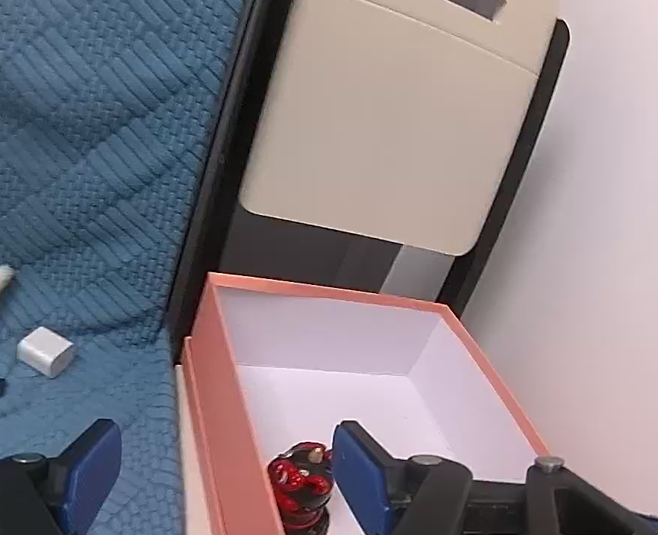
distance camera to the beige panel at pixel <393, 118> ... 55 centimeters
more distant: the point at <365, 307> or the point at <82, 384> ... the point at <365, 307>
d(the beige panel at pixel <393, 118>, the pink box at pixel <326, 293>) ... 20 centimeters
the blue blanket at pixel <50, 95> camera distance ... 43 centimeters
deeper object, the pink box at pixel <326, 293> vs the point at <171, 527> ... the pink box at pixel <326, 293>
